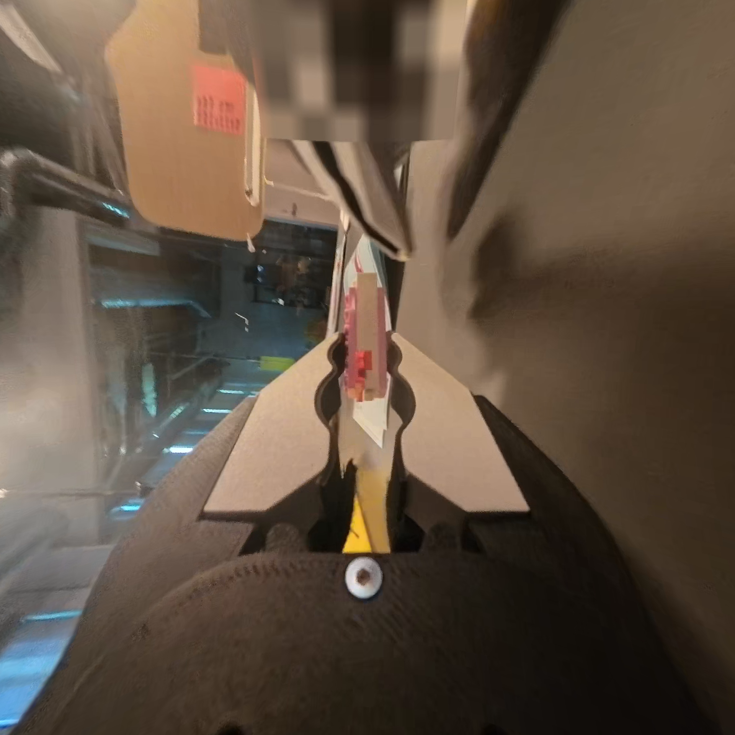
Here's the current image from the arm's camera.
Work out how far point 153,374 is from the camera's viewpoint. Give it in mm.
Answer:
4356 mm from the camera.
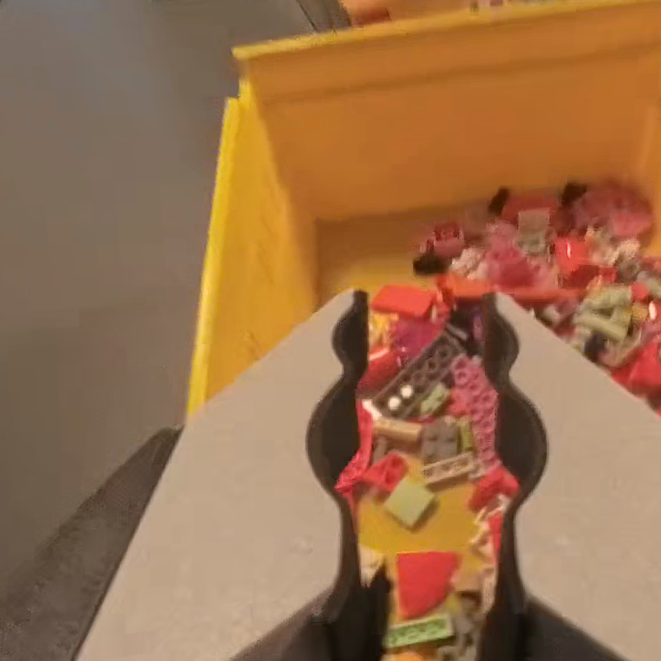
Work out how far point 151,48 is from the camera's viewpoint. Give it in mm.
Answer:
535 mm from the camera.
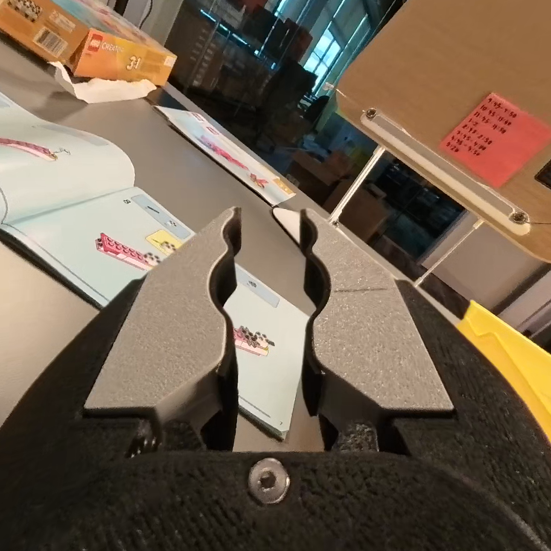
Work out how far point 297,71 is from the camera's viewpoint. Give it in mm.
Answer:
3424 mm from the camera.
